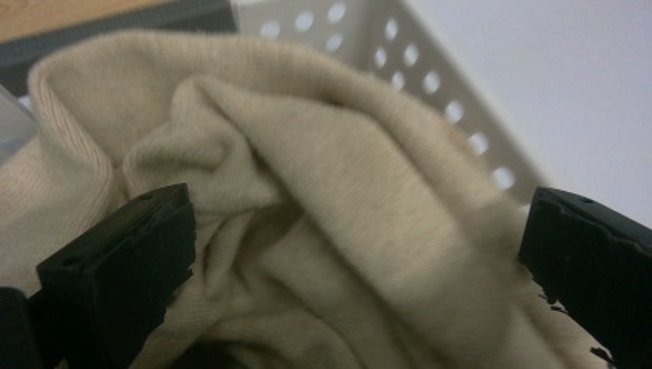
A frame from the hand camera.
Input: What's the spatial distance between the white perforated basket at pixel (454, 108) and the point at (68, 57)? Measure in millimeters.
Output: 130
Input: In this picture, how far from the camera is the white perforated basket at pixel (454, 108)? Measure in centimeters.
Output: 12.6
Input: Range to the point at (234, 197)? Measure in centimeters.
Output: 9.4
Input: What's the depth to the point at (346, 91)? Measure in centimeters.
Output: 10.6
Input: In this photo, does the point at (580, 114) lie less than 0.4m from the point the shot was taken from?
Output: Yes.
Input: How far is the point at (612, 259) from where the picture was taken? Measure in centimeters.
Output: 6.3
